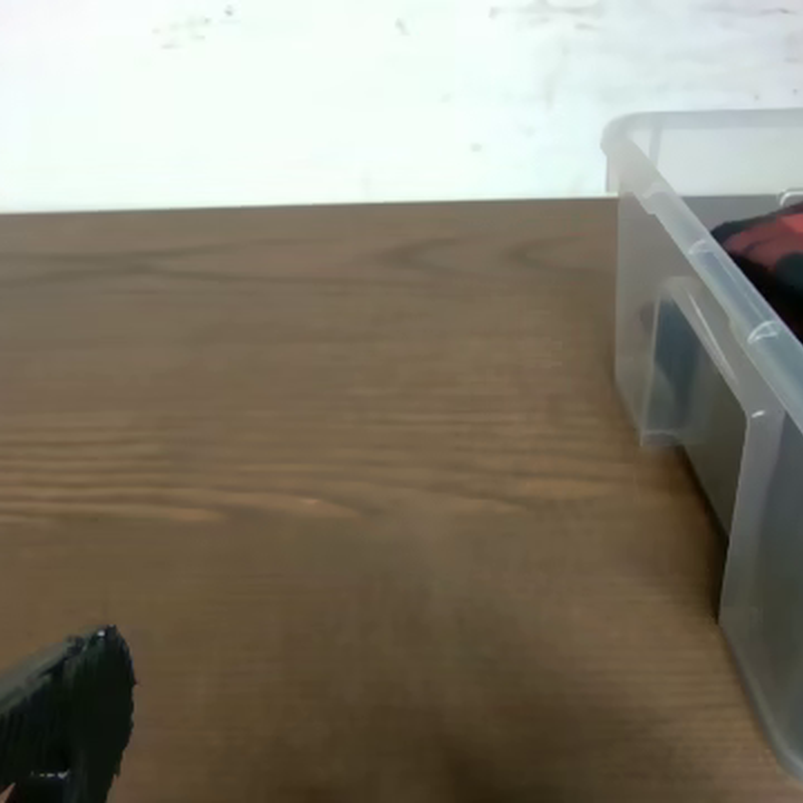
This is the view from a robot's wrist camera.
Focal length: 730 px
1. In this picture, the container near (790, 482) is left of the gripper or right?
It's right for the container near (790, 482).
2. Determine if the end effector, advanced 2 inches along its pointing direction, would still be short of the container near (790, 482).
yes
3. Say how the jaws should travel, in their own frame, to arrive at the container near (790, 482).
Move the gripper 3.7 inches to the right, 1.5 inches down and 4.1 inches forward.
